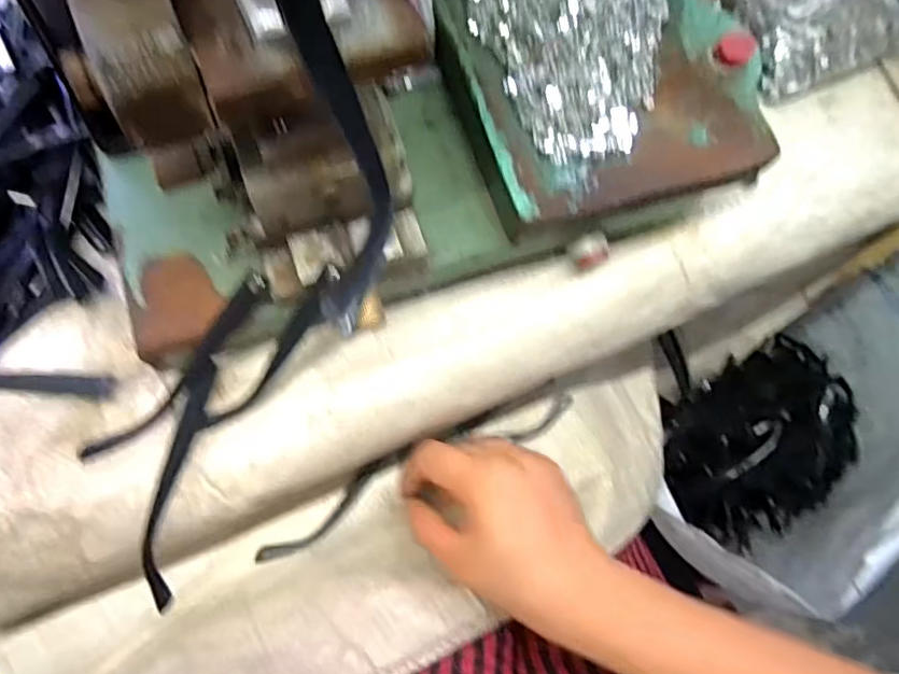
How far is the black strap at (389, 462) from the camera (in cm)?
45.9
